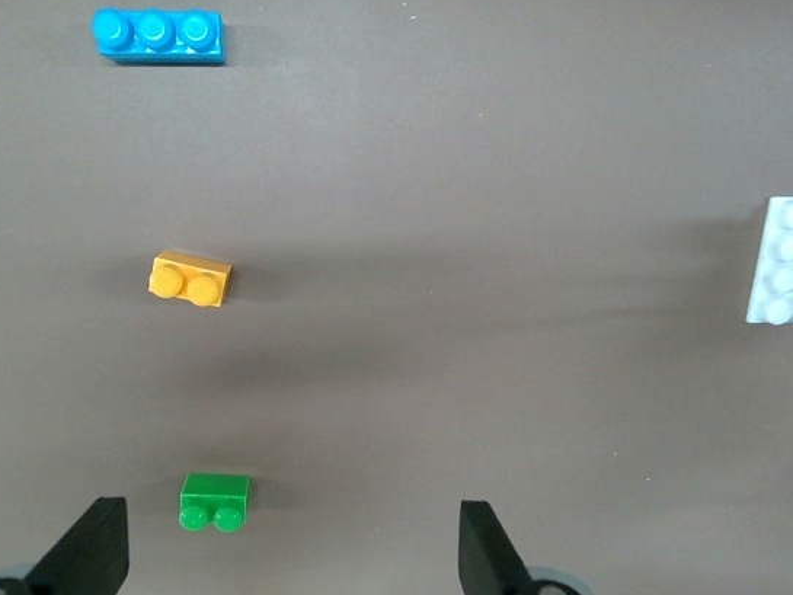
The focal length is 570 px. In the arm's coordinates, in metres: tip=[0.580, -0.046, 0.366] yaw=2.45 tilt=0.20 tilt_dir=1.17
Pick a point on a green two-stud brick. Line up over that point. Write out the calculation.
Green two-stud brick: at (216, 498)
Where the gripper would land: (296, 258)
Error right in the picture ≈ -0.085 m
Error up in the picture ≈ -0.221 m
Picture right, in the arm's axes = (cos(yaw), sin(yaw)) = (cos(2.45), sin(2.45)) = (-0.770, 0.638)
Picture up, in the arm's axes = (-sin(yaw), cos(yaw)) = (-0.638, -0.770)
Move = error right × picture right + error up × picture up = -0.085 × (-0.770, 0.638) + (-0.221) × (-0.638, -0.770) = (0.206, 0.116) m
New position = tip + move = (0.580, -0.046) + (0.206, 0.116) = (0.786, 0.070) m
Length of the move = √(0.206² + 0.116²) = 0.236 m
Lined up to begin with (within 0.02 m)? 0.236 ≥ 0.02, so no
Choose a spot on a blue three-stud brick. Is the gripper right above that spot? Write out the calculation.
Blue three-stud brick: at (128, 35)
Where the gripper would land: (296, 258)
Error right in the picture ≈ -0.122 m
Error up in the picture ≈ 0.186 m
Picture right, in the arm's axes = (cos(yaw), sin(yaw)) = (cos(2.45), sin(2.45)) = (-0.770, 0.638)
Picture up, in the arm's axes = (-sin(yaw), cos(yaw)) = (-0.638, -0.770)
Move = error right × picture right + error up × picture up = -0.122 × (-0.770, 0.638) + 0.186 × (-0.638, -0.770) = (-0.025, -0.221) m
New position = tip + move = (0.580, -0.046) + (-0.025, -0.221) = (0.555, -0.267) m
Length of the move = √((-0.025)² + (-0.221)²) = 0.222 m
Lined up (within 0.02 m)? 0.222 ≥ 0.02, so no
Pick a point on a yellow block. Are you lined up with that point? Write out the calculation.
Yellow block: at (179, 275)
Where the gripper would land: (296, 258)
Error right in the picture ≈ -0.098 m
Error up in the picture ≈ -0.002 m
Picture right, in the arm's axes = (cos(yaw), sin(yaw)) = (cos(2.45), sin(2.45)) = (-0.770, 0.638)
Picture up, in the arm's axes = (-sin(yaw), cos(yaw)) = (-0.638, -0.770)
Move = error right × picture right + error up × picture up = -0.098 × (-0.770, 0.638) + (-0.002) × (-0.638, -0.770) = (0.077, -0.061) m
New position = tip + move = (0.580, -0.046) + (0.077, -0.061) = (0.657, -0.107) m
Length of the move = √(0.077² + (-0.061)²) = 0.098 m
Lined up (within 0.02 m)? 0.098 ≥ 0.02, so no
